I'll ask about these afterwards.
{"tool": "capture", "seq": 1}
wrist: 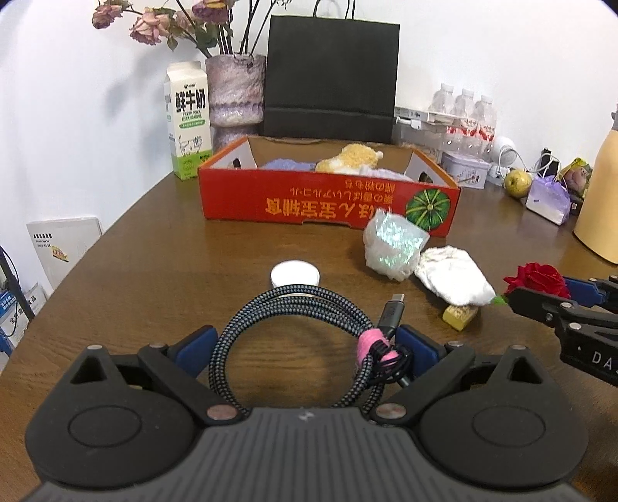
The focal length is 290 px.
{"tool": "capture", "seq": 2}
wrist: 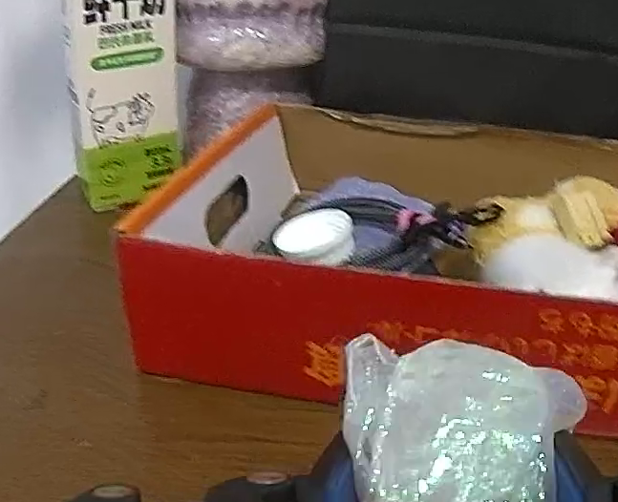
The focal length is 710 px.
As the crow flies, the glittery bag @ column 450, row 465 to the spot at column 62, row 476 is 0.189 m.
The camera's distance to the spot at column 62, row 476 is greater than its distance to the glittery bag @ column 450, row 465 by 0.131 m.
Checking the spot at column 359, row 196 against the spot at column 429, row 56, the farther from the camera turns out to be the spot at column 429, row 56.
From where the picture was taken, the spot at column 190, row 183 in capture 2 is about 0.360 m away.
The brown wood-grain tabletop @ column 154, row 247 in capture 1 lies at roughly 0.302 m from the camera.
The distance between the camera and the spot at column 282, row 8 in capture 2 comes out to 0.468 m.
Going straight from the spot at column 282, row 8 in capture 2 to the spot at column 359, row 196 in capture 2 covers 0.154 m.
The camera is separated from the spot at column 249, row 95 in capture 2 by 0.506 m.
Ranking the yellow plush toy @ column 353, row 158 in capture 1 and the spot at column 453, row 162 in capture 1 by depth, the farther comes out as the spot at column 453, row 162 in capture 1.
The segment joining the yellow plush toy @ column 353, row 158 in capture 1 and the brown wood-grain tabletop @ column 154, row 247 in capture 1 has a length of 0.296 m.
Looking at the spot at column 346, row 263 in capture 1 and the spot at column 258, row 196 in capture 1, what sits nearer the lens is the spot at column 346, row 263 in capture 1.
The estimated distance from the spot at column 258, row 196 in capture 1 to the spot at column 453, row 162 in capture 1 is 0.438 m.
